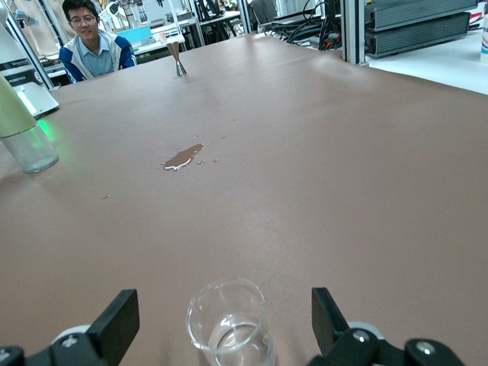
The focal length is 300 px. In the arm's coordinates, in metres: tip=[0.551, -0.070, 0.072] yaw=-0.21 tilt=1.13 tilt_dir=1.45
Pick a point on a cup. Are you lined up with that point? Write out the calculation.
Cup: at (226, 316)
Where the gripper would land if lowered straight down: (253, 361)
Gap right in the picture ≈ -0.021 m
Gap up in the picture ≈ 0.038 m
Picture right, in the arm's axes = (cos(yaw), sin(yaw)) = (cos(-0.21), sin(-0.21)) = (0.978, -0.208)
Picture up, in the arm's axes = (-sin(yaw), cos(yaw)) = (0.208, 0.978)
Move = gap right × picture right + gap up × picture up = -0.021 × (0.978, -0.208) + 0.038 × (0.208, 0.978) = (-0.013, 0.042) m
Target = tip + move = (0.551, -0.070) + (-0.013, 0.042) = (0.538, -0.028) m
Length of the move = √((-0.013)² + 0.042²) = 0.044 m
Lined up (within 0.02 m)? 0.044 ≥ 0.02, so no
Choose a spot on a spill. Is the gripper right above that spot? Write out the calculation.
Spill: at (184, 158)
Where the gripper would land if lowered straight down: (253, 361)
Gap right in the picture ≈ -0.107 m
Gap up in the picture ≈ 0.349 m
Picture right, in the arm's axes = (cos(yaw), sin(yaw)) = (cos(-0.21), sin(-0.21)) = (0.978, -0.208)
Picture up, in the arm's axes = (-sin(yaw), cos(yaw)) = (0.208, 0.978)
Move = gap right × picture right + gap up × picture up = -0.107 × (0.978, -0.208) + 0.349 × (0.208, 0.978) = (-0.032, 0.364) m
Target = tip + move = (0.551, -0.070) + (-0.032, 0.364) = (0.519, 0.294) m
Length of the move = √((-0.032)² + 0.364²) = 0.365 m
Lined up (within 0.02 m)? 0.365 ≥ 0.02, so no
